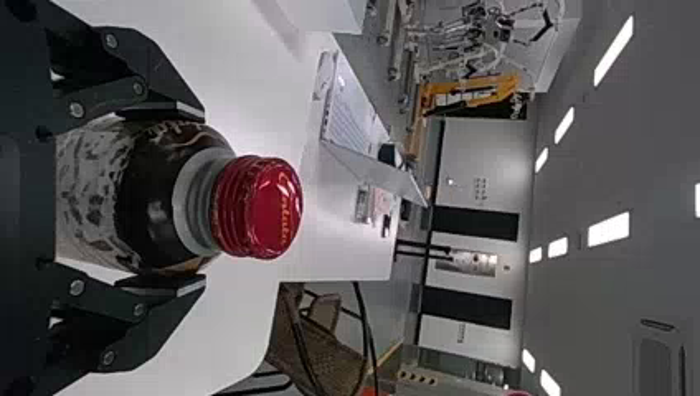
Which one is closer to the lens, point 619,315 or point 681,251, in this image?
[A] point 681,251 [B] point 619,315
A
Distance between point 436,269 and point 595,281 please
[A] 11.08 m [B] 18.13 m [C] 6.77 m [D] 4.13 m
D
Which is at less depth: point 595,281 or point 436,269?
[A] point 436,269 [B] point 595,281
B
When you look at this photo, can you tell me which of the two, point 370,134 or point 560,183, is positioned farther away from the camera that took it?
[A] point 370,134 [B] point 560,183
B
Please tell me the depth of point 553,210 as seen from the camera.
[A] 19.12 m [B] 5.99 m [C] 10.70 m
B
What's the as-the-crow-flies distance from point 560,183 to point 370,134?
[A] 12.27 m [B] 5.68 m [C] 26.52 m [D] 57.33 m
B
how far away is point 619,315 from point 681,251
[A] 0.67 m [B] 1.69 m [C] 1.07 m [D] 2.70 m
C
